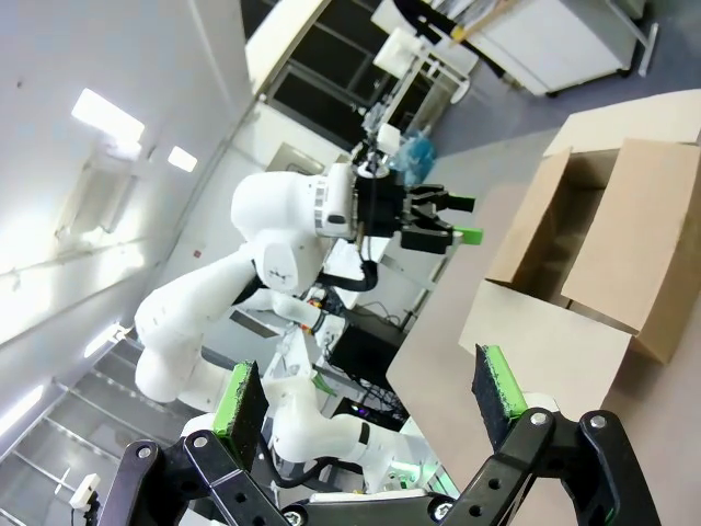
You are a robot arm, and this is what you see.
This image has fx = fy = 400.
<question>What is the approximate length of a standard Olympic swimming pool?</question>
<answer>Fifty metres.</answer>
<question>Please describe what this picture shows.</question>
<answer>The picture shows a tilted view of an indoor workspace with white robot arms, black grippers with green-tipped fingers, and an open cardboard box on a table.</answer>
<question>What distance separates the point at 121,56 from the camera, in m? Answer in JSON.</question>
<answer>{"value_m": 2.03}</answer>
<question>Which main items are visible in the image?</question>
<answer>Robot arms, grippers, a cardboard box, a table and ceiling lights.</answer>
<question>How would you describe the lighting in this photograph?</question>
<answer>The scene is brightly lit by overhead lights, with some areas near the ceiling appearing overexposed.</answer>
